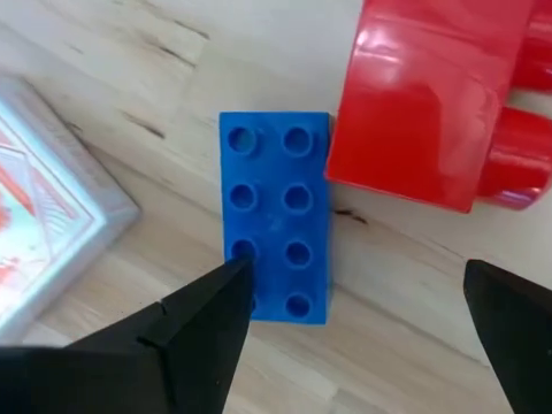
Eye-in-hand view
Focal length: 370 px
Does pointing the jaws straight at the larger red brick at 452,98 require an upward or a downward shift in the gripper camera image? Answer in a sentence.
The answer is up.

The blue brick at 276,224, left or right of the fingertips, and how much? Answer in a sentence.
That's 2.5 centimetres left.

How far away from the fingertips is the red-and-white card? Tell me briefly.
Something like 11.1 centimetres.

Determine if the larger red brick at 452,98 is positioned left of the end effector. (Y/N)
N

